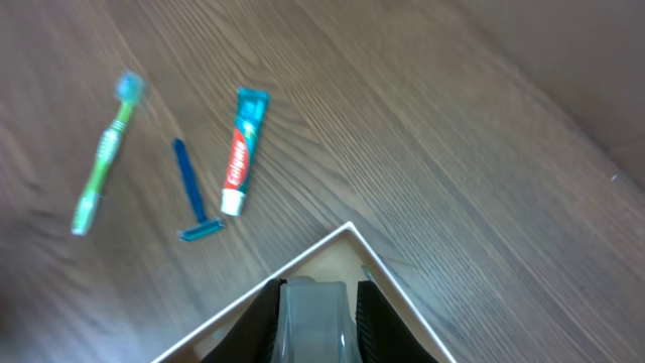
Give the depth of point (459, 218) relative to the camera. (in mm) Approximately 343 millimetres.
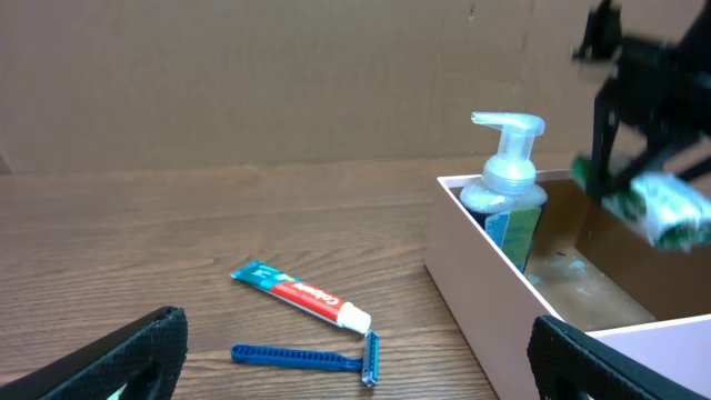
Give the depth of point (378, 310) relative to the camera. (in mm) Approximately 328 millimetres.
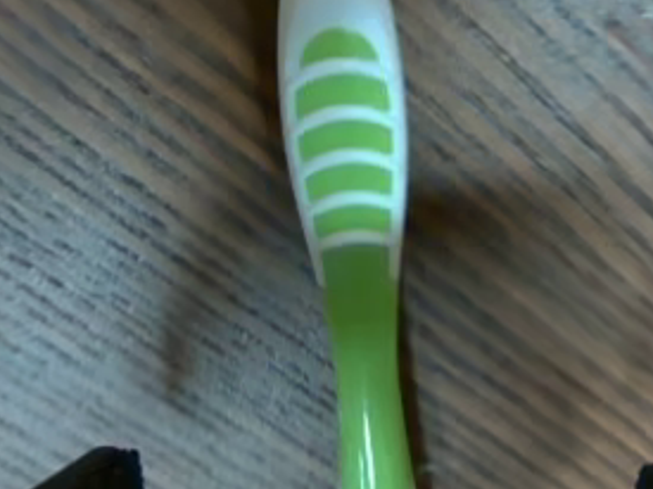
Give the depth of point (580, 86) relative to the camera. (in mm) Approximately 89 millimetres.
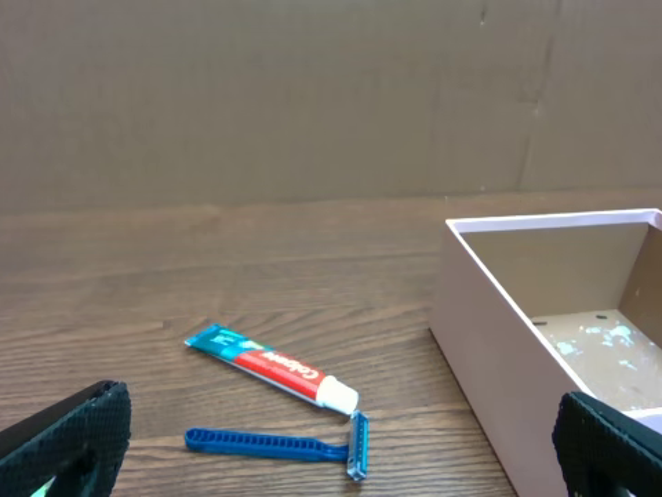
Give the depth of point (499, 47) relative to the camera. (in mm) Approximately 554 millimetres.
